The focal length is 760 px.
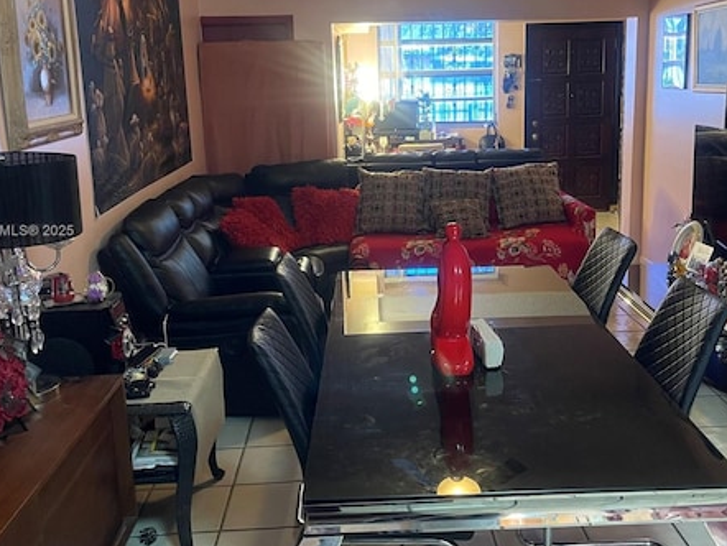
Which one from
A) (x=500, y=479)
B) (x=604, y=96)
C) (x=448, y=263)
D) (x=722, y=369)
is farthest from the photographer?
(x=604, y=96)

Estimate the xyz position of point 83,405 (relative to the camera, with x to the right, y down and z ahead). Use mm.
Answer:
(-792, 372, 2209)

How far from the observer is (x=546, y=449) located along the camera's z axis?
5.70ft

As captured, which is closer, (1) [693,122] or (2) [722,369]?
(2) [722,369]

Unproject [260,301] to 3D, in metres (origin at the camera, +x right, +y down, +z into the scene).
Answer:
(-0.46, 0.13, 3.46)

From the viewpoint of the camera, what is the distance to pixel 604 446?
1742mm

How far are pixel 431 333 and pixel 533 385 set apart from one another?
1.25ft

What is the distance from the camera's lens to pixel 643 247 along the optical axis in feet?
19.4

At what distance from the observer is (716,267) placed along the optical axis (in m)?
3.71

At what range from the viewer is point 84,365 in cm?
254

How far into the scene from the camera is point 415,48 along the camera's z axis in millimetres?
9068

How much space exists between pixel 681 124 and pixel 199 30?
356 centimetres

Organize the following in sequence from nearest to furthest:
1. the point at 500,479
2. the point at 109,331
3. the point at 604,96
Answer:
the point at 500,479, the point at 109,331, the point at 604,96

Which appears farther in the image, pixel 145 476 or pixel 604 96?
pixel 604 96

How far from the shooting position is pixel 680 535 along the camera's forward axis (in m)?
2.67

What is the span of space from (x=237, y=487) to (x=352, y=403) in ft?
4.22

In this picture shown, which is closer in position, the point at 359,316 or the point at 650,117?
the point at 359,316

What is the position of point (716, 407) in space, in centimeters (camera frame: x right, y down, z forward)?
(167, 63, 359)

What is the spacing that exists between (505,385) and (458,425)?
273 mm

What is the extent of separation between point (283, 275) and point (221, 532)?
3.14ft

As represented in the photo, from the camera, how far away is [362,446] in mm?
1784

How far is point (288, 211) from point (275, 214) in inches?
11.9

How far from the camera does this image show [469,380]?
2124 millimetres
